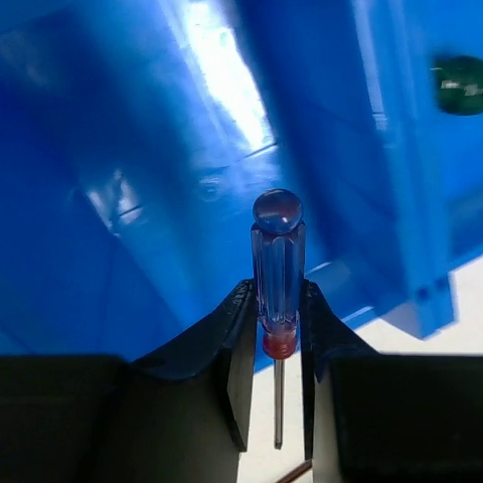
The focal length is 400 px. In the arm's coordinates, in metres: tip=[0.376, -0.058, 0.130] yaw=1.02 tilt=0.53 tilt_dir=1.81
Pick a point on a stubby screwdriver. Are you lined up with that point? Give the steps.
Stubby screwdriver: at (279, 226)
Spot straight below the gripper: (214, 186)
Error right in the image ≈ -0.006 m (measured parallel to the ground, though from here the point appears right of the landing spot)
Error up in the image ≈ 0.037 m (measured parallel to the ground, though from here the point appears below the landing spot)
Image right, in the arm's axes = (cos(yaw), sin(yaw)) = (cos(1.02), sin(1.02)) = (0.523, 0.852)
Image up, in the arm's axes = (-sin(yaw), cos(yaw)) = (-0.852, 0.523)
Move = error right * image right + error up * image up = -0.006 * (0.523, 0.852) + 0.037 * (-0.852, 0.523) = (-0.035, 0.014) m
Goal = tip + move = (0.376, -0.058) + (-0.035, 0.014) = (0.341, -0.044) m
Distance to move = sqrt((-0.035)^2 + 0.014^2) = 0.038 m
Lined up (within 0.02 m)? 0.038 >= 0.02, so no
